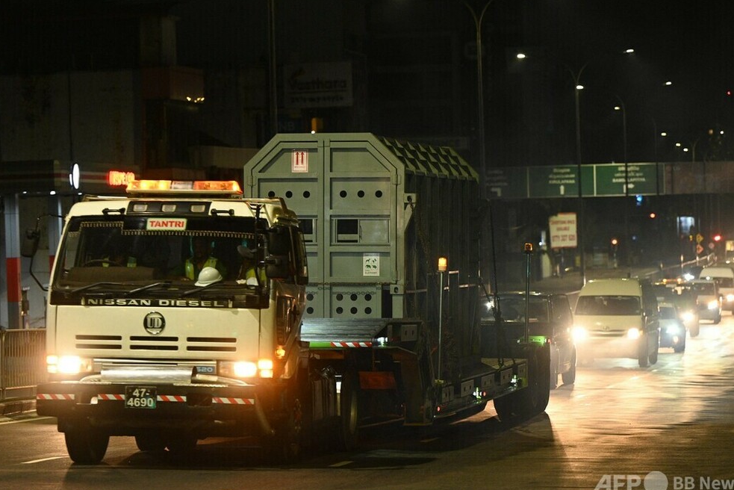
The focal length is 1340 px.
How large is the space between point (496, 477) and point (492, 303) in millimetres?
8397

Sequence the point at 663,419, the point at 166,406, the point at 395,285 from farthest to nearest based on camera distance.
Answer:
the point at 663,419
the point at 395,285
the point at 166,406

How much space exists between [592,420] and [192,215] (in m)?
7.69

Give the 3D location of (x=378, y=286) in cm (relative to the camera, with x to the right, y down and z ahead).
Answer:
(13, 46, 1493)

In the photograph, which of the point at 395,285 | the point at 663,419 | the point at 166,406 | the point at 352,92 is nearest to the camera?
the point at 166,406

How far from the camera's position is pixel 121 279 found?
41.6 ft

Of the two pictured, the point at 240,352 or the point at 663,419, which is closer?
the point at 240,352

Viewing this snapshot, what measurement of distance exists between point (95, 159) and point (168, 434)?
34.0 m

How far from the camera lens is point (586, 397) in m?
22.3

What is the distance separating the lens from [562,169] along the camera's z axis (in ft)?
259

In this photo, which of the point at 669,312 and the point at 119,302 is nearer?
the point at 119,302

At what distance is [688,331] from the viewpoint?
4217cm

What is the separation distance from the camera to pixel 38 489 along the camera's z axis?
38.8ft

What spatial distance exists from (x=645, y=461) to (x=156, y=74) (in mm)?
33619

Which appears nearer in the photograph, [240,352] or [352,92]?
[240,352]

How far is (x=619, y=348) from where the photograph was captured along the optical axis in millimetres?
29397

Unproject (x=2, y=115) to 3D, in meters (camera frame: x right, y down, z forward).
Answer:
(-12.91, -4.59, 47.65)

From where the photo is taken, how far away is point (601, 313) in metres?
30.4

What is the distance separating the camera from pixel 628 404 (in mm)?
20758

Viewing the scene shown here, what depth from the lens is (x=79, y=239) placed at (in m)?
12.9

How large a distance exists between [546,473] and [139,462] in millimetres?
4186

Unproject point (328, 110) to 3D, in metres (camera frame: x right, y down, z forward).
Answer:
(-1.93, -6.83, 68.07)

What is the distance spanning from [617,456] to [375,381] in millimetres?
2706
